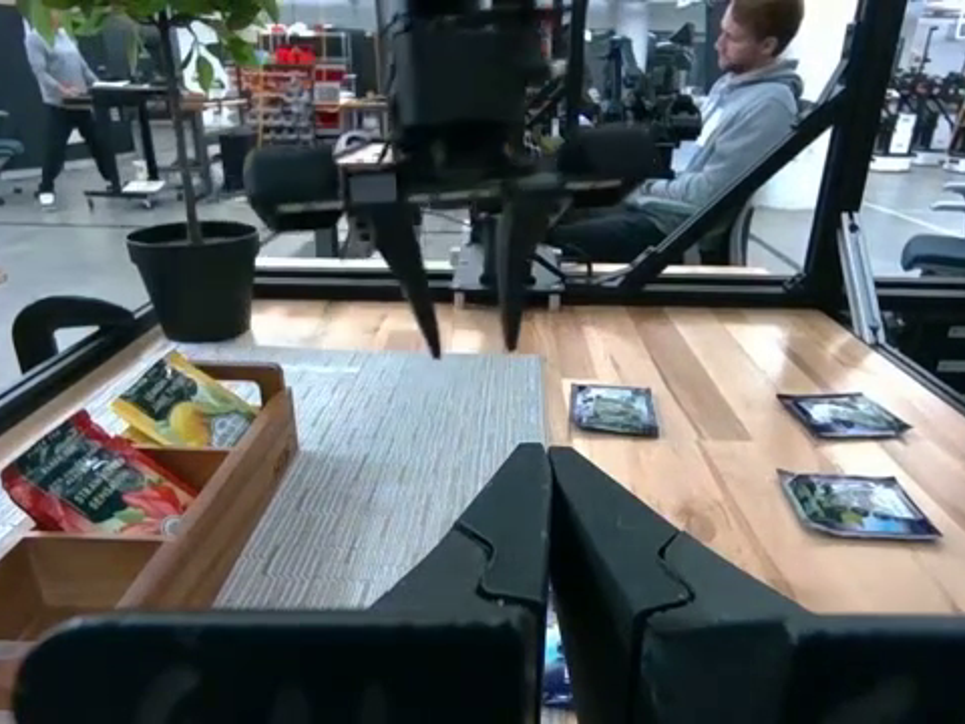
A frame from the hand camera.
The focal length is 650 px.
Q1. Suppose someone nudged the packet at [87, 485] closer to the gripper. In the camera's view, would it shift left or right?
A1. right

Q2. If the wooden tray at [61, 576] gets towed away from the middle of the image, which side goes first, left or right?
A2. left

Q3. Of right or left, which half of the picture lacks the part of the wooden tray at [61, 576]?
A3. right

